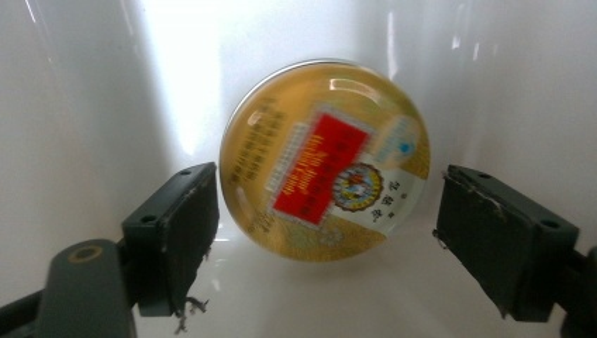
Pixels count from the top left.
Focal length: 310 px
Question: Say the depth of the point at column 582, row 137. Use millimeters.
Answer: About 131 millimeters.

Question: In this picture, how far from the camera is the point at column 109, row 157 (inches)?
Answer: Maybe 5.0 inches.

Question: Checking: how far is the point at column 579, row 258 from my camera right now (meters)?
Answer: Somewhere near 0.066 meters.

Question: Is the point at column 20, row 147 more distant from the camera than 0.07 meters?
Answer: yes

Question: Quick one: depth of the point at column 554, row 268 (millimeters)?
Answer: Estimated at 67 millimeters.

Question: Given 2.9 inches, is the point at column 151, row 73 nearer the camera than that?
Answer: no

